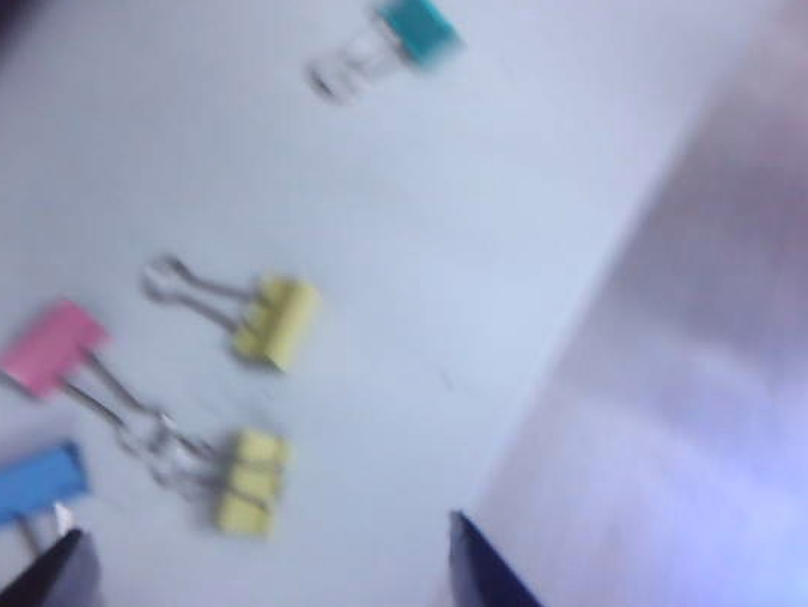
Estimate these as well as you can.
The blue clip at 25,487 appears at a camera distance of 180 millimeters.
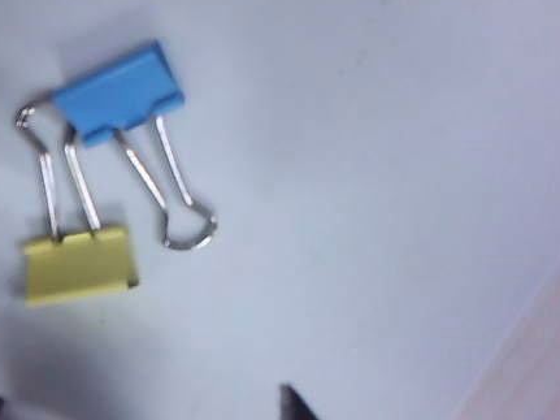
The blue clip at 134,87 appears at a camera distance of 130 millimeters.
